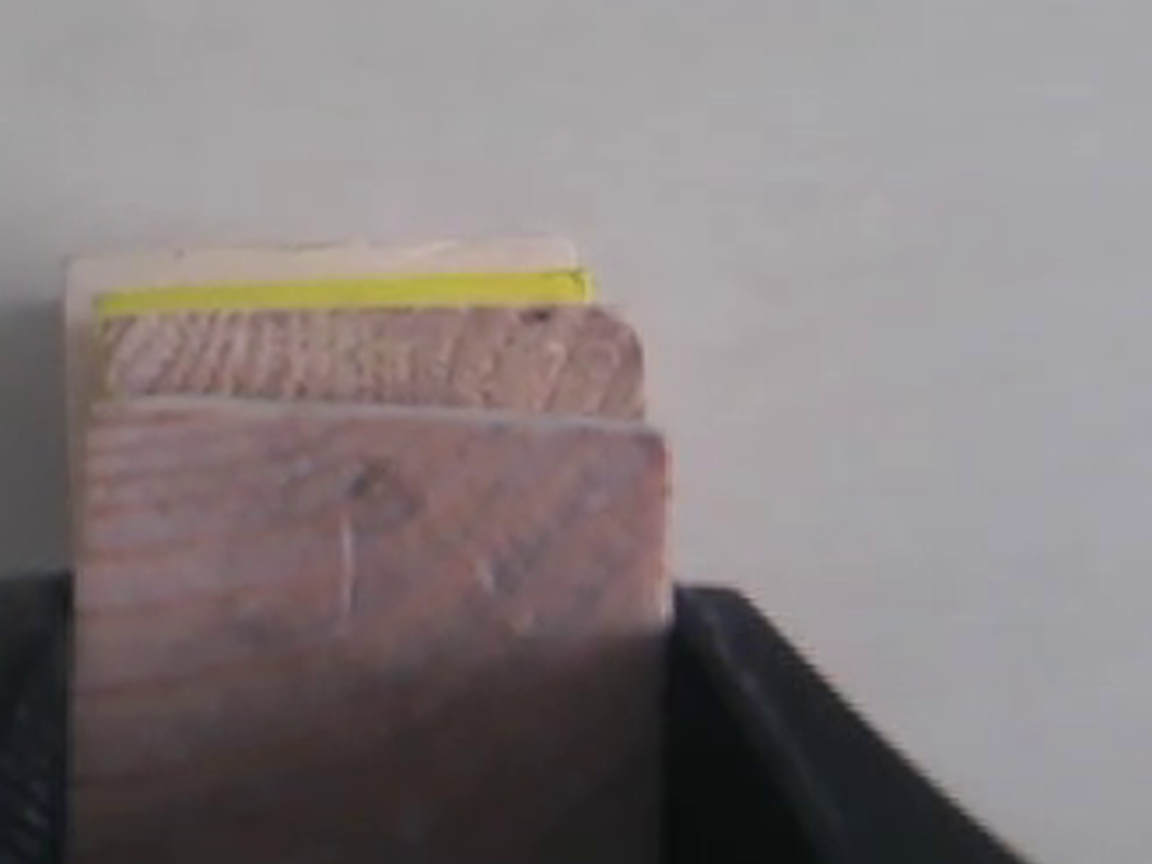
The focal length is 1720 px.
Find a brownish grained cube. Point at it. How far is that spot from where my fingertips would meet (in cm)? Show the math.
Where the fingertips would meet: at (388, 709), depth ≈ 12.0 cm
Brownish grained cube: at (337, 599), depth ≈ 10.8 cm
Ahead = object depth - fingertip depth = 10.8 - 12.0 = -1.2 cm
Right of the fingertips ≈ -0.3 cm
Down from the fingertips ≈ -1.0 cm
Total distance = sqrt(ahead^2 + right^2 + down^2) = sqrt((-1.2)^2 + (-0.3)^2 + (-1.0)^2) = 1.6 cm
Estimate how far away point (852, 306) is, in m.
0.343
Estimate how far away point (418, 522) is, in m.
0.109
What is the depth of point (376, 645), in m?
0.107
